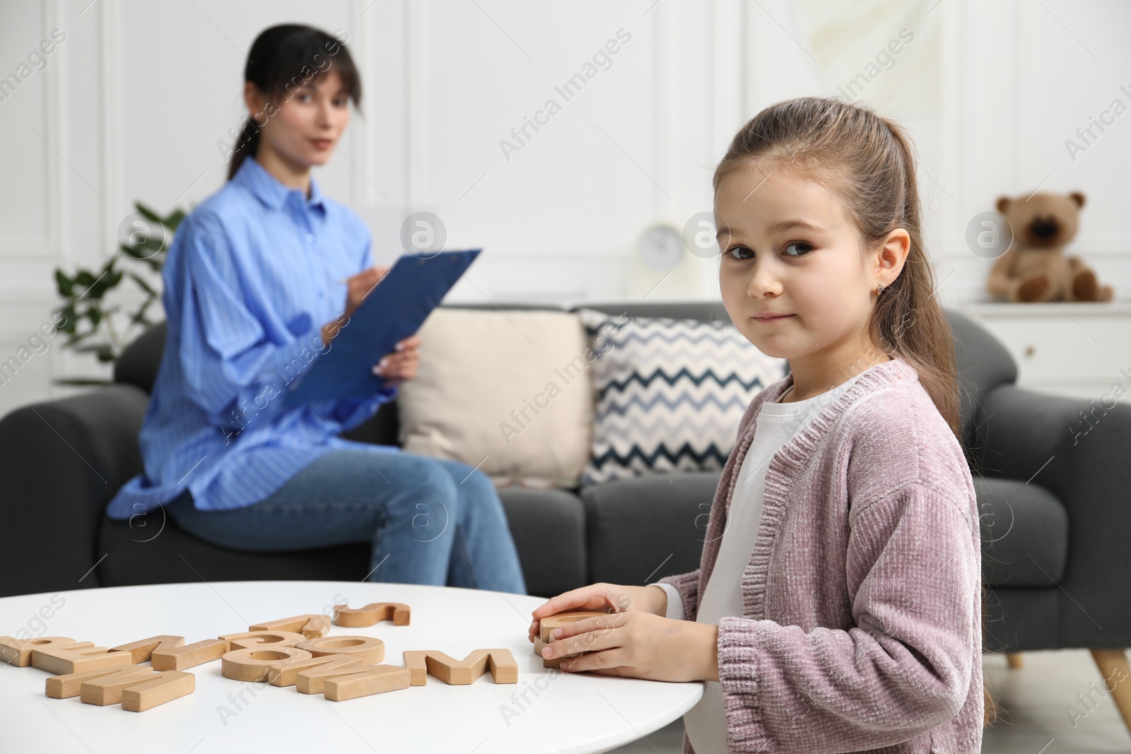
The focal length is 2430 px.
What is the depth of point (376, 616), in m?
2.938
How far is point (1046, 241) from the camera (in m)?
5.041
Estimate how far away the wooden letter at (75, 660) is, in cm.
244.6
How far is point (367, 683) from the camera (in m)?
2.261
